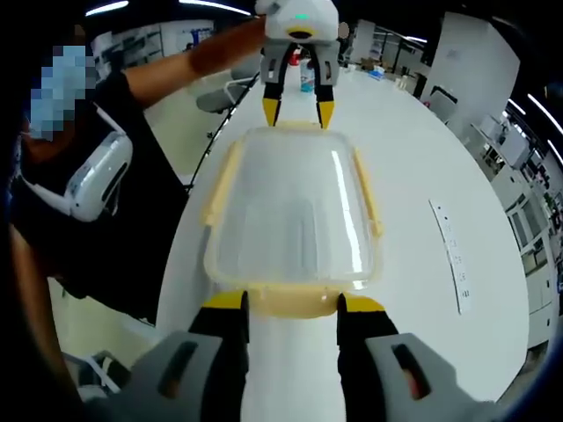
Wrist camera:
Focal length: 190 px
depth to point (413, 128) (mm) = 607
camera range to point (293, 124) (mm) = 235
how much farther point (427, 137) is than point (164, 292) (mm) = 357
